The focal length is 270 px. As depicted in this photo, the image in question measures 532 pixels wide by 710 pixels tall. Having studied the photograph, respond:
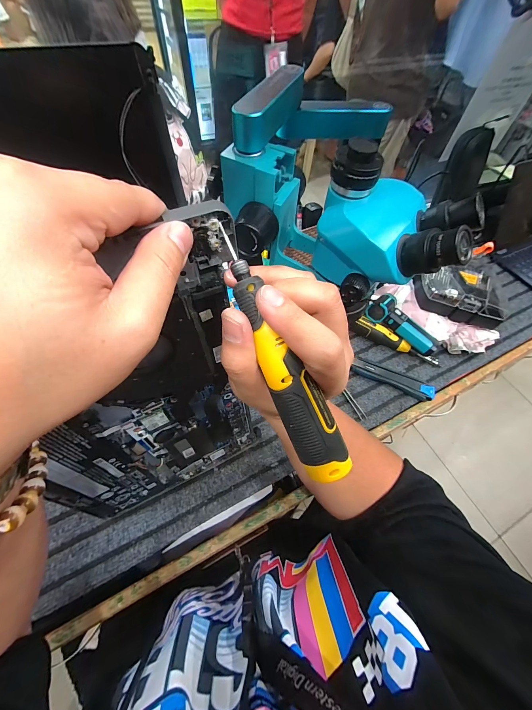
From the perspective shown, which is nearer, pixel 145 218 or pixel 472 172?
pixel 145 218

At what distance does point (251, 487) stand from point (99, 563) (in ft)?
0.683

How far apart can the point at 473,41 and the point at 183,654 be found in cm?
179.2

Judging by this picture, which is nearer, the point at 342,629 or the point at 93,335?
the point at 93,335

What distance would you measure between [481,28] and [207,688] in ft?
5.862

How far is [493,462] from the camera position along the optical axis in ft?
3.922

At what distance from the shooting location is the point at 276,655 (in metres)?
0.221

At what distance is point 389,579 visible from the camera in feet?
0.811

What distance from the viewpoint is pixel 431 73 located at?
1.124 meters

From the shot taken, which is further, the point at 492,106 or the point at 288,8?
the point at 288,8

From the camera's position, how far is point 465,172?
0.602 metres

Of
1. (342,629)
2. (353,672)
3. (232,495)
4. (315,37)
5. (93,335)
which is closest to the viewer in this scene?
(93,335)

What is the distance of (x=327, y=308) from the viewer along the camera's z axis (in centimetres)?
16.2

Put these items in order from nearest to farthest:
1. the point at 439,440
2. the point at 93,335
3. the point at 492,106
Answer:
the point at 93,335
the point at 492,106
the point at 439,440

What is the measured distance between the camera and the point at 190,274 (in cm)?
18.0

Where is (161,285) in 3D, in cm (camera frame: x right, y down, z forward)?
(-4.7, -3.2, 12.4)

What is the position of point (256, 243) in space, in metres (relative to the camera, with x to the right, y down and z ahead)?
(-0.010, -0.133, 0.320)

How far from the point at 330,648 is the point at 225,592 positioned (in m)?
0.173

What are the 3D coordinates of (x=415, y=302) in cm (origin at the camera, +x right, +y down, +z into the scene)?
(31.3, -11.2, 56.1)

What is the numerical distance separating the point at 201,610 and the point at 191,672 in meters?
0.072

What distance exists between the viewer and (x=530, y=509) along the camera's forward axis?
1.136 meters

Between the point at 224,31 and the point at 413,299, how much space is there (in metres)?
1.215

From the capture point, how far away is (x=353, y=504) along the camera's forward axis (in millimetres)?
306
